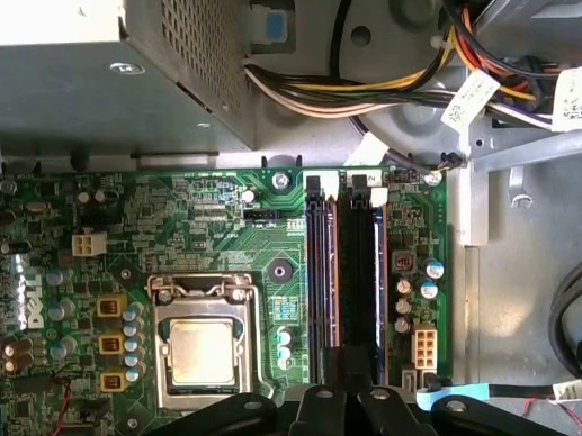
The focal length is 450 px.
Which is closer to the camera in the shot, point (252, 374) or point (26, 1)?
point (26, 1)

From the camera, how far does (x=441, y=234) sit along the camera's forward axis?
21.0 centimetres

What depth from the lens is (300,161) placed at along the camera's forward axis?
0.722 feet

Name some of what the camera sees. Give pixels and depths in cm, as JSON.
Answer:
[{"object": "green motherboard", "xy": [230, 245], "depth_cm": 21.5}, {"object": "square processor socket", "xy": [200, 346], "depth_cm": 21.2}]

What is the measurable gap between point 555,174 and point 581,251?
0.04m

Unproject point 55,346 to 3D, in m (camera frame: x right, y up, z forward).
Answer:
(-0.112, -0.061, 0.213)

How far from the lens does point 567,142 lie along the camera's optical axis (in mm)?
126

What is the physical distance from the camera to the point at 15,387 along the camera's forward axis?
22.0 cm

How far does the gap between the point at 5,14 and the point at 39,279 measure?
7.07 inches

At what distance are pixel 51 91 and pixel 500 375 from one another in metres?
0.23

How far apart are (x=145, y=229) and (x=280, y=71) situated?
0.10 meters

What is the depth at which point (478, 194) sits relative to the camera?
0.21 m

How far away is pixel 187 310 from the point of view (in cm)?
21.2

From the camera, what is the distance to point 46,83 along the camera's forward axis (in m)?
0.09

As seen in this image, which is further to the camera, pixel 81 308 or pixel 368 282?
pixel 81 308

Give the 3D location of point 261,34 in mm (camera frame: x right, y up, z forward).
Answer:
(-14, 90, 219)

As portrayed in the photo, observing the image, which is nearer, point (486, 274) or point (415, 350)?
point (415, 350)

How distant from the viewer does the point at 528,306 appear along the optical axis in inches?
8.86
